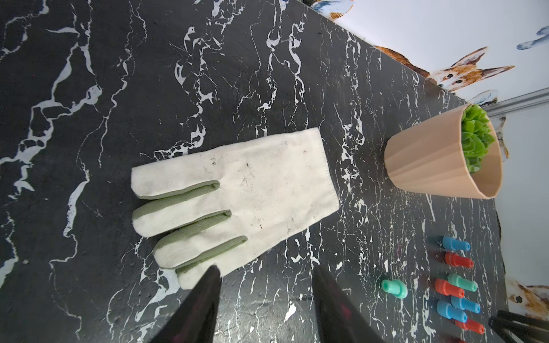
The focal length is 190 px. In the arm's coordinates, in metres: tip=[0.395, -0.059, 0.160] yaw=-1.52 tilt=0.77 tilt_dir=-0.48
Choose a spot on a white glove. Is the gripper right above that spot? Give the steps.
White glove: pixel (238, 189)
Going straight down, the gripper lands at: (215, 236)
Error right in the picture ≈ 0.025 m
Error up in the picture ≈ 0.049 m
Picture right, in the arm's axes = (cos(yaw), sin(yaw)) = (cos(-1.52), sin(-1.52)) = (0.051, -0.999)
Picture up, in the arm's axes = (-sin(yaw), cos(yaw)) = (0.999, 0.051)
Move = error right * picture right + error up * picture up = 0.025 * (0.051, -0.999) + 0.049 * (0.999, 0.051) = (0.050, -0.022) m
New position = tip + move = (0.395, -0.059) + (0.050, -0.022) = (0.445, -0.081) m
Length of the move = sqrt(0.050^2 + (-0.022)^2) = 0.055 m
Lined up (within 0.02 m)? 0.055 >= 0.02, so no
